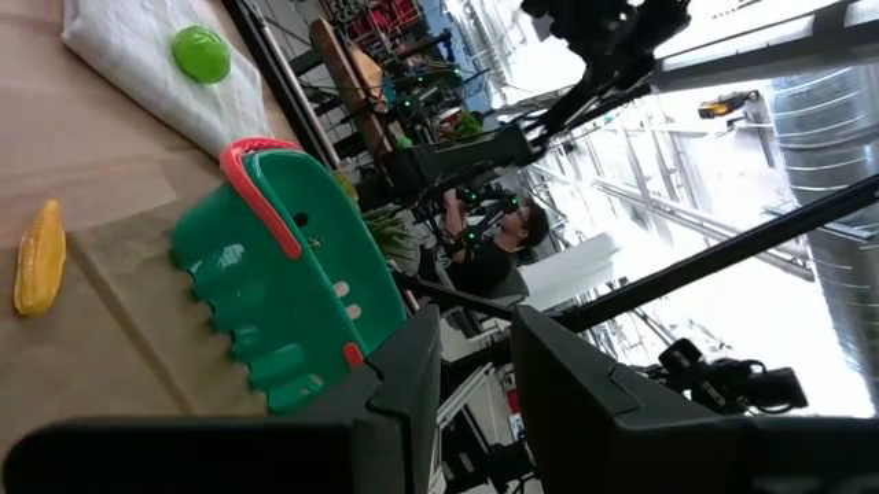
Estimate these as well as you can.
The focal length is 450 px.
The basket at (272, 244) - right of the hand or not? no
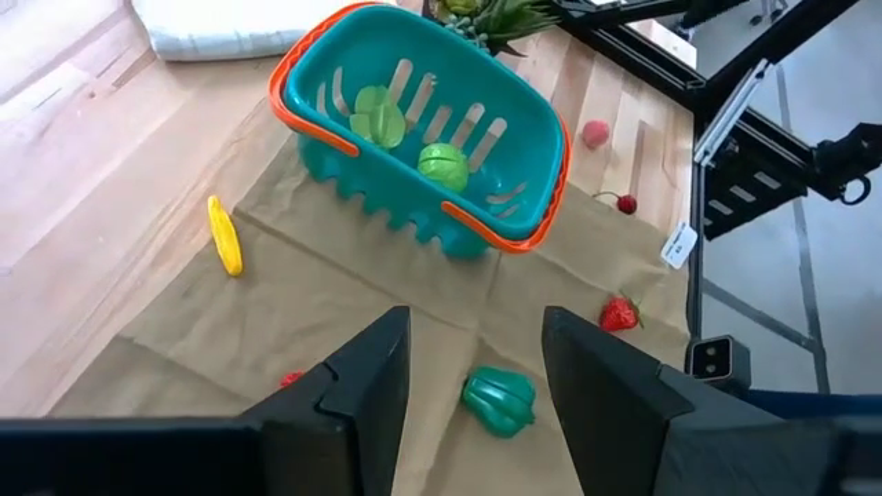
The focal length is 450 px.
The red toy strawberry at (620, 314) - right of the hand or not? yes
